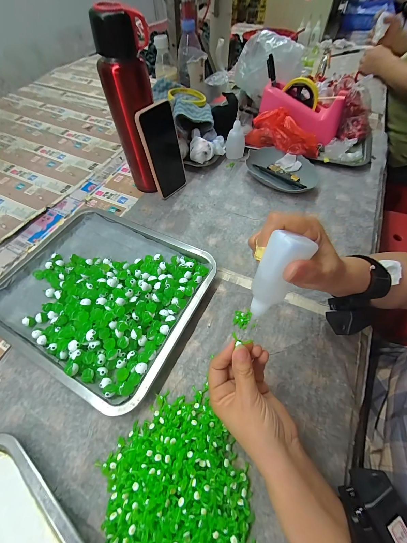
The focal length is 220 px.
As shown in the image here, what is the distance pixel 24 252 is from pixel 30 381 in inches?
9.53

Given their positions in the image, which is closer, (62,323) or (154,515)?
(154,515)

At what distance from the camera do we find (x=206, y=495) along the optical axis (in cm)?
22.2

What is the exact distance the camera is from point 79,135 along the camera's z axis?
63.5cm

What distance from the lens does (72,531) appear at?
0.686 ft

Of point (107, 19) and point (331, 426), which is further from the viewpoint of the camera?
point (107, 19)

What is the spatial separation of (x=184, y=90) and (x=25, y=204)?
471 millimetres

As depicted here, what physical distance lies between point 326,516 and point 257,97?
2.530 ft

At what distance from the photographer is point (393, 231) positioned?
76.1 centimetres

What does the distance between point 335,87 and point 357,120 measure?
89 millimetres

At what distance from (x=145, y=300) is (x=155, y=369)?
3.92 inches

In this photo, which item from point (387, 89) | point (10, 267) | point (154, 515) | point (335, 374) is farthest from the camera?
point (387, 89)

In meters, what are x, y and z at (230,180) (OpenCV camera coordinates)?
(0.063, -0.209, 0.510)

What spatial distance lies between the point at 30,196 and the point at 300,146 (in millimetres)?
616

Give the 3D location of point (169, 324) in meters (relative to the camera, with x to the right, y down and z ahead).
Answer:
(-0.049, 0.076, 0.320)

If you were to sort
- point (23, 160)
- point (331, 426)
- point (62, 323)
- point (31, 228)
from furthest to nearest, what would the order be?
point (23, 160), point (31, 228), point (62, 323), point (331, 426)

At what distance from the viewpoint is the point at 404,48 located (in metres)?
0.78

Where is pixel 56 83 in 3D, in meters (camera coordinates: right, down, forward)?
(-0.545, -0.695, 0.822)

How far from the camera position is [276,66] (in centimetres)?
50.4

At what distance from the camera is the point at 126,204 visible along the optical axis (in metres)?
0.48

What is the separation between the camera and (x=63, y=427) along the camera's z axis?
0.878 feet

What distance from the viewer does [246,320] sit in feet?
1.07

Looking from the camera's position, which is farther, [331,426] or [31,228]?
[31,228]
